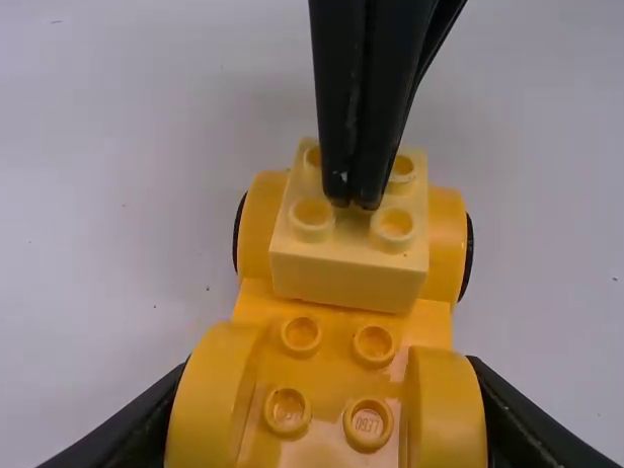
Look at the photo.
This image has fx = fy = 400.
Query: does the point at (277,139) sit further than 0.4 metres away from the lens
Yes or no?
Result: No
Query: If you measured straight from the point at (383,399) to the point at (75,404) with a ruler, what would you get in meters? Number only.
Result: 0.078
Query: Is the point at (495,363) or is the point at (299,372) the farther one from the camera?
Result: point at (495,363)
Query: Looking at this photo, is the point at (451,261) or the point at (301,108) farther from where the picture was taken?
Result: point at (301,108)
Query: How far off is the point at (277,139) from the point at (495,363) in meters? Number only.
Result: 0.113
